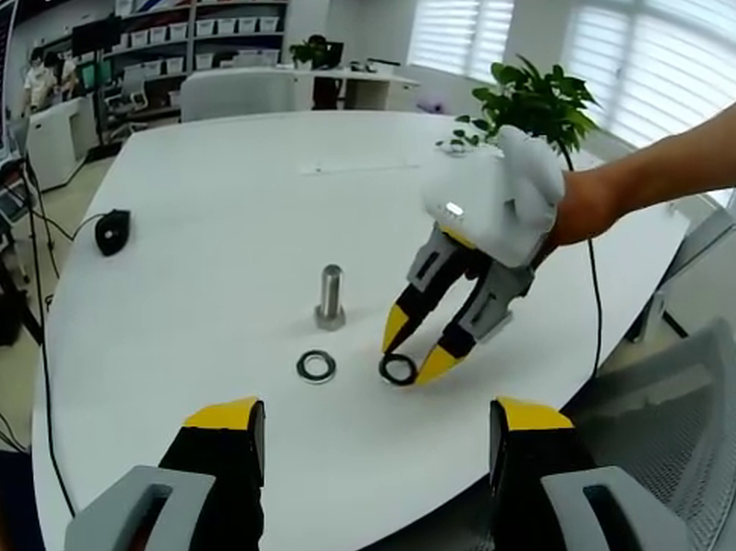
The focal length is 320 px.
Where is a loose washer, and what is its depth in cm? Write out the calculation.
Pixel: (314, 366)
Endpoints: (296, 366), (336, 366)
Size in pixels = 336 - 296 = 40 px
True size ≈ 3.7 cm
Depth = focal length * true size / size in pixels = 320 * 3.7 / 40 = 29.6 cm
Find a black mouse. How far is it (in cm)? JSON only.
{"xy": [111, 231], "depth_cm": 35.5}
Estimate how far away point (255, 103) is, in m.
1.03
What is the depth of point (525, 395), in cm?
28.0
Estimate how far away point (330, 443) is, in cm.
22.8
